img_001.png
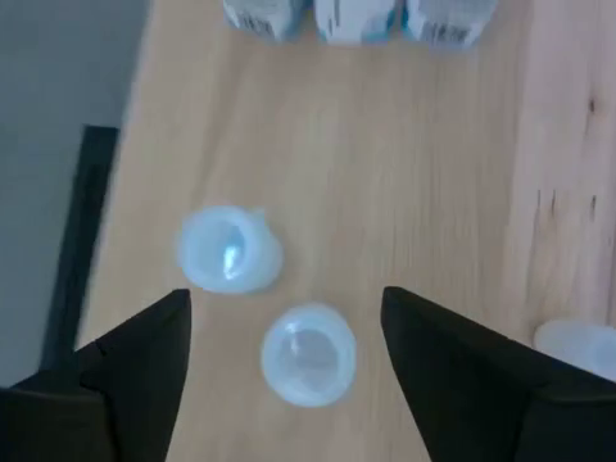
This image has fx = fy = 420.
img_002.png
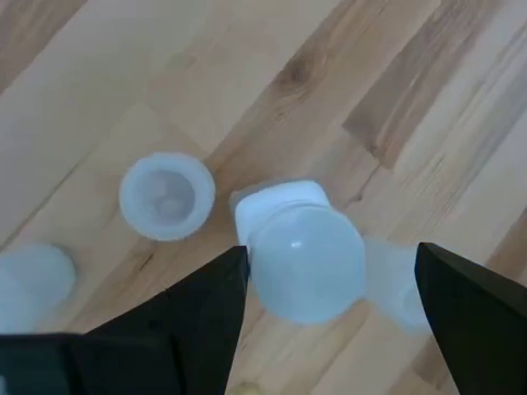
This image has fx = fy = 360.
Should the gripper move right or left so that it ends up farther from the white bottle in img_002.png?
right
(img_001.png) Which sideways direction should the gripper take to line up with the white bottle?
right
